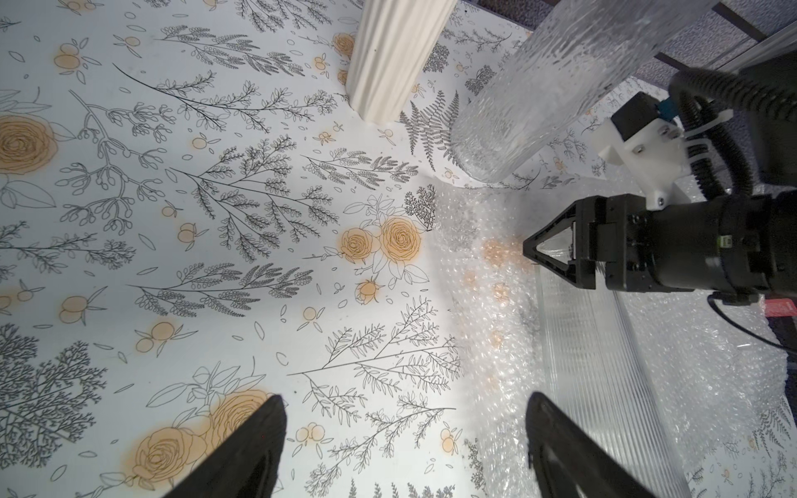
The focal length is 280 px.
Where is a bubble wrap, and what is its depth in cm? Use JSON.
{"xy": [718, 379], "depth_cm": 35.1}
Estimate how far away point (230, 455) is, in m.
0.07
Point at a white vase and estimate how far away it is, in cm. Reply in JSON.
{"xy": [399, 30], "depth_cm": 18.8}
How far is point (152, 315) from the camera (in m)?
0.18
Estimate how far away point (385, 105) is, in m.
0.25
